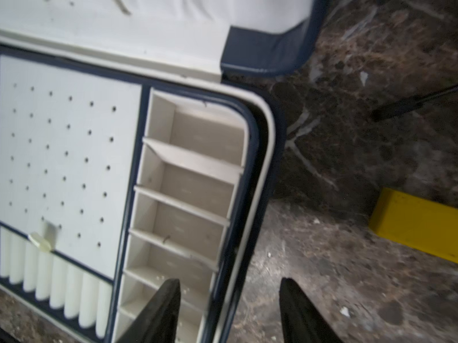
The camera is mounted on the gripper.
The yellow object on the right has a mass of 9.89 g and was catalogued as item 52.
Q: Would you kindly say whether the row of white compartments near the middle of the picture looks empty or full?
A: The compartments look empty.
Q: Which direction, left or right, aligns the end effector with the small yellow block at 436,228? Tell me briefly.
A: Pretty sure it's right.
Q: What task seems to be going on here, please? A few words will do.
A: Sorting items into an organizer
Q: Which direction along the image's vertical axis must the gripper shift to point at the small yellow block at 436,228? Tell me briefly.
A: Shift up, then it points at the small yellow block at 436,228.
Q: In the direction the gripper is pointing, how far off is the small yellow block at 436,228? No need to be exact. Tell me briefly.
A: About 27 millimetres, forward only.
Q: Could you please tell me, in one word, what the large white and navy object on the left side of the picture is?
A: Box
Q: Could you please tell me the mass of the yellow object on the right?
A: The yellow object has a mass of 9.89 g.
